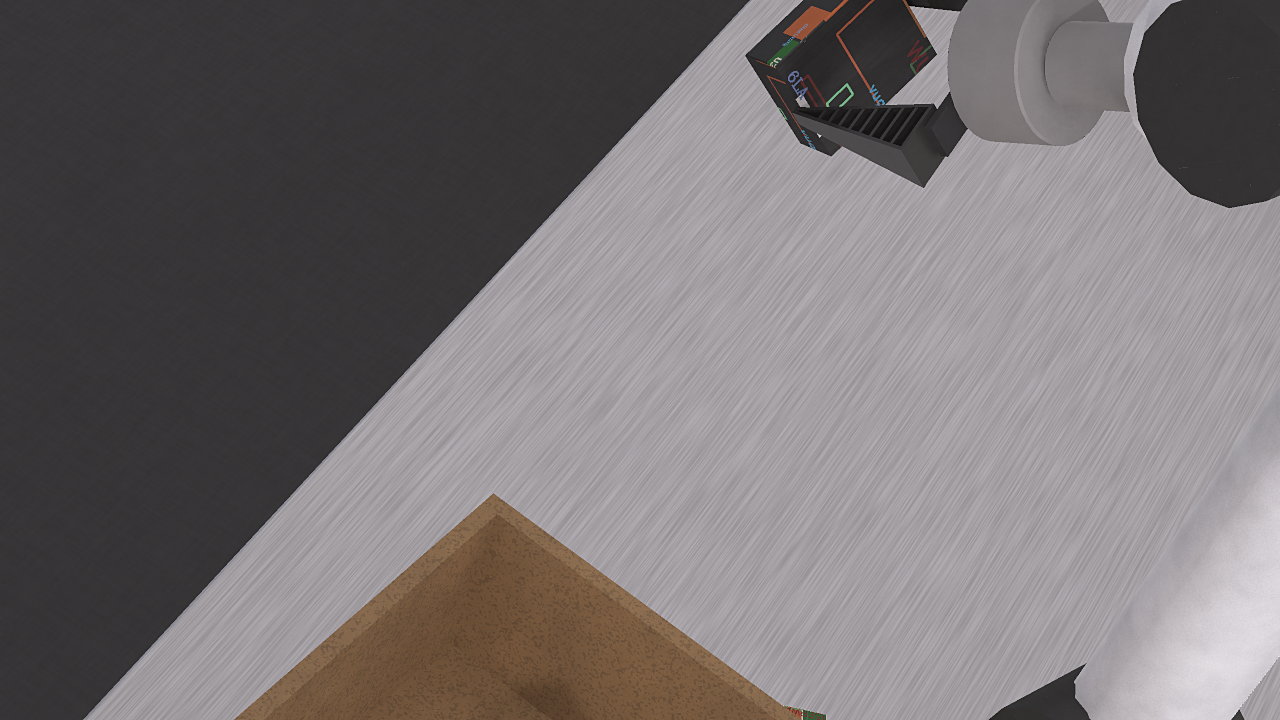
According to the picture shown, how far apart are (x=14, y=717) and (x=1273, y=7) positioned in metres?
1.573

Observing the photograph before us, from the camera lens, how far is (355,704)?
1.649 meters

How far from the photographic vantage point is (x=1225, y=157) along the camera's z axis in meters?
1.403

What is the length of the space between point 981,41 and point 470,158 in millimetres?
1816

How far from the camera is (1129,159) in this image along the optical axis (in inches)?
88.88

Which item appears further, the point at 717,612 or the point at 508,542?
the point at 717,612

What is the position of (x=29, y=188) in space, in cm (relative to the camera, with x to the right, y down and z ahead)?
(-62.9, -17.7, 306.8)

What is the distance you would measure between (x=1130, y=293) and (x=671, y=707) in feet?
2.102

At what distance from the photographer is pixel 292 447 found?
2923 mm

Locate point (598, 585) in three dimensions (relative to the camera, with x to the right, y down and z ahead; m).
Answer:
(-0.023, 0.125, 1.645)

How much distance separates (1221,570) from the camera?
148.0 cm

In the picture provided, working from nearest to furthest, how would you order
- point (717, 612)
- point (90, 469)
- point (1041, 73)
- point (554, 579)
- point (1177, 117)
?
point (1177, 117)
point (1041, 73)
point (554, 579)
point (717, 612)
point (90, 469)

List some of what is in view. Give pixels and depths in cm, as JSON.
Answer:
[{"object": "box", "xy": [839, 58], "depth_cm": 161.6}]

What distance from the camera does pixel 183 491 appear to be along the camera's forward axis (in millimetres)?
2845

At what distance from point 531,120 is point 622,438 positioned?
1502 mm

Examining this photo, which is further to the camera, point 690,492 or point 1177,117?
point 690,492

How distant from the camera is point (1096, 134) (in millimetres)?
2268

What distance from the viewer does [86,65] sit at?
10.569 feet
